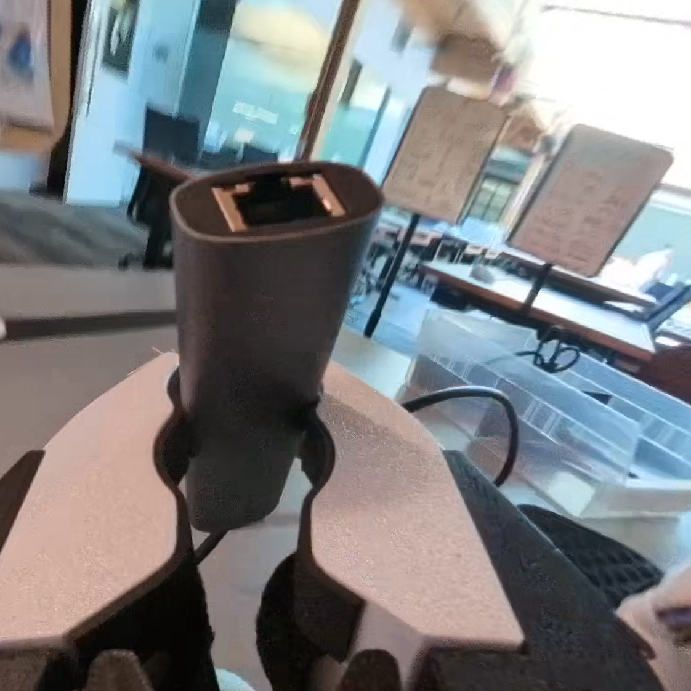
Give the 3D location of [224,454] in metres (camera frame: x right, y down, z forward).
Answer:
(-0.026, 0.024, 0.101)

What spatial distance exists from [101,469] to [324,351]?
1.80 inches

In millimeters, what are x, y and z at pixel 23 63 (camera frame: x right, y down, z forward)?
(-253, -218, 371)

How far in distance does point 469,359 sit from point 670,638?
0.422 metres

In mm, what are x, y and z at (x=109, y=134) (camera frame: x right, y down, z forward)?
(-2377, -2067, 4822)

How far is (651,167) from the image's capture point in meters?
1.440

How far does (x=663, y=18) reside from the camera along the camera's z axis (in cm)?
547.2

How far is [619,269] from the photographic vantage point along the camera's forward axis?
5238mm

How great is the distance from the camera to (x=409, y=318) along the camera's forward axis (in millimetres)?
4892

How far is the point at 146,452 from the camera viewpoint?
0.085m

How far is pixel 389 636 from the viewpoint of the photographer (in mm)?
62

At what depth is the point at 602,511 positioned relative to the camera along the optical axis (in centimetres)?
49.2

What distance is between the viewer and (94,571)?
0.062m

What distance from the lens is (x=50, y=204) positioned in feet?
13.689

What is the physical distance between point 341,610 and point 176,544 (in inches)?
1.01
